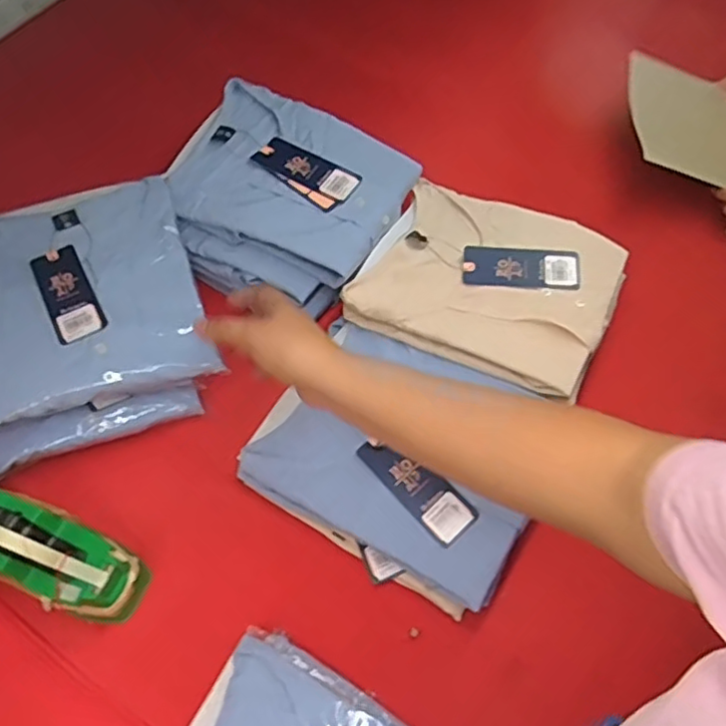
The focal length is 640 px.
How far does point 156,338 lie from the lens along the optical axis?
2.019 ft

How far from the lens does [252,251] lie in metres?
0.696

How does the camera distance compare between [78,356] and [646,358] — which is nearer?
[78,356]

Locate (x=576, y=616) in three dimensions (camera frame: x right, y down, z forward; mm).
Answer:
(190, 226, 572)

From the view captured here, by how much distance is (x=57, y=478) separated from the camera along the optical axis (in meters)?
0.625

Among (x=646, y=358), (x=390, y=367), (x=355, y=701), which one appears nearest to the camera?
(x=390, y=367)

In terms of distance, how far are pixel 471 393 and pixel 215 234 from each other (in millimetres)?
380

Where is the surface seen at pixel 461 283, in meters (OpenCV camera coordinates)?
(0.104, -0.084, 0.681)

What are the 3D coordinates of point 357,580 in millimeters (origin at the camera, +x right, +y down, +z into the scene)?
(-5, 206, 607)

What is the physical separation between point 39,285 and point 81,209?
0.112 meters

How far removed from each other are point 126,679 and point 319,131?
23.81 inches

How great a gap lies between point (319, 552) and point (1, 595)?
289mm

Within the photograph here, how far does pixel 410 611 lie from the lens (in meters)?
0.599

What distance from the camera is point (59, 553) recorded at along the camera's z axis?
1.786 feet

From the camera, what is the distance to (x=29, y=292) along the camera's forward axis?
24.78 inches

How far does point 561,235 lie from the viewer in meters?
0.703

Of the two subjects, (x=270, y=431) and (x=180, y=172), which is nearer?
(x=270, y=431)

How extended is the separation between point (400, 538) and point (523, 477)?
16.6cm

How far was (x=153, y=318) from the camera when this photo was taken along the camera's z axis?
62.4 cm

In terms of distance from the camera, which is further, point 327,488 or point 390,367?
point 327,488

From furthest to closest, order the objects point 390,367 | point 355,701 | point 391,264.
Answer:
point 391,264 → point 355,701 → point 390,367

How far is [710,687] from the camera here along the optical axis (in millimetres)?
297

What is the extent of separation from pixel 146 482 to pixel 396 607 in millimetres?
271
